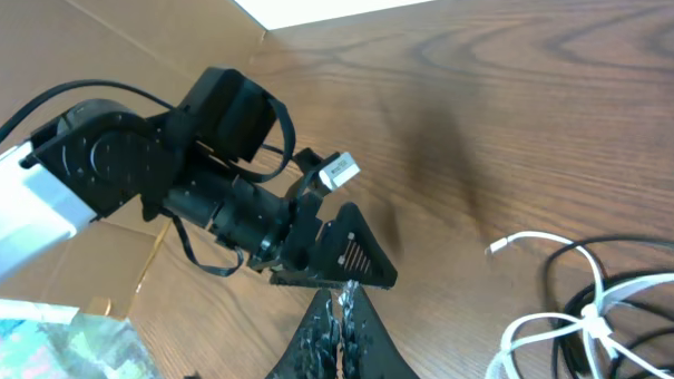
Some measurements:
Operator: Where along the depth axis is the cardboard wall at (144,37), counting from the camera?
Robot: about 786 mm
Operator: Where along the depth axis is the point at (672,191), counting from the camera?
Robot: about 313 mm
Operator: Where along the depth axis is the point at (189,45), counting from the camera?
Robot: about 845 mm
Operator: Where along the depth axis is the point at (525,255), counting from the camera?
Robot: about 367 mm
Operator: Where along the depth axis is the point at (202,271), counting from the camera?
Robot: about 719 mm
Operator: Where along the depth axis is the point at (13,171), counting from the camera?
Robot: about 198 mm
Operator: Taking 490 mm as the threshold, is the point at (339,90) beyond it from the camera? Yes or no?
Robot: yes
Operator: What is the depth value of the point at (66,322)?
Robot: about 783 mm
